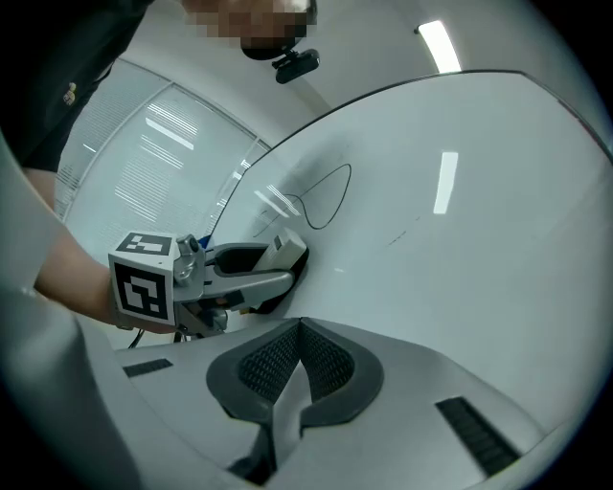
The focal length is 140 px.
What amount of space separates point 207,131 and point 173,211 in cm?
80.3

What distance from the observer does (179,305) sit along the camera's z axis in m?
0.103

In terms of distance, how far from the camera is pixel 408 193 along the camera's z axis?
13.2 centimetres

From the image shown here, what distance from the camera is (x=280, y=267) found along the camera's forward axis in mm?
167

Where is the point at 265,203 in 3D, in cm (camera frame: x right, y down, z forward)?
(-10.4, -10.3, 36.7)

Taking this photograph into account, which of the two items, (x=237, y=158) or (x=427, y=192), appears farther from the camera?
(x=237, y=158)

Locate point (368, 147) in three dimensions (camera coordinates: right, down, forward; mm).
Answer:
(102, -153, 199)

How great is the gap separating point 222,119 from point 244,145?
0.381m

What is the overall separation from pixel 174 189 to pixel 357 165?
1.349 meters

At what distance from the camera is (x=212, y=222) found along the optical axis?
1075mm

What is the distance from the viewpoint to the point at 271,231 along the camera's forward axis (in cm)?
28.9

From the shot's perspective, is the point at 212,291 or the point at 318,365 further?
the point at 212,291

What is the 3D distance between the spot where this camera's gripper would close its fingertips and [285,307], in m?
0.090

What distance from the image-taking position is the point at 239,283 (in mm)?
137

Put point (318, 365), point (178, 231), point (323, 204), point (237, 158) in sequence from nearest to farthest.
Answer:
point (318, 365), point (323, 204), point (178, 231), point (237, 158)

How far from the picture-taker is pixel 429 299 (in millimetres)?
88

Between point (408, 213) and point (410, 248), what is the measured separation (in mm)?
37

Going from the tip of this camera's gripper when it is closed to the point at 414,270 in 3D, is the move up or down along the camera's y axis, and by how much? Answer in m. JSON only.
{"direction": "up", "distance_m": 0.029}

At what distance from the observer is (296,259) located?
166 mm

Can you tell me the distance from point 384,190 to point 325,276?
12.4cm

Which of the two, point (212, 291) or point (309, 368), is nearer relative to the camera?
point (309, 368)

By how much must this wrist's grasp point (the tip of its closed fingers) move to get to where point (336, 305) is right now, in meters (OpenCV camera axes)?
(0.040, 0.013, 0.035)

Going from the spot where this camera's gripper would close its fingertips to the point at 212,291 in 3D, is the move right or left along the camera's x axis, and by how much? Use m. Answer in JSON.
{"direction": "left", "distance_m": 0.084}

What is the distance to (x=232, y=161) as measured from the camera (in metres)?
1.162

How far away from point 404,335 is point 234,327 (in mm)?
288

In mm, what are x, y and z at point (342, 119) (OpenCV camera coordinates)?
(95, -316, 298)

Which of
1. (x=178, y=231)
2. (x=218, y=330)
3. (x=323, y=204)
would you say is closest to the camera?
(x=218, y=330)
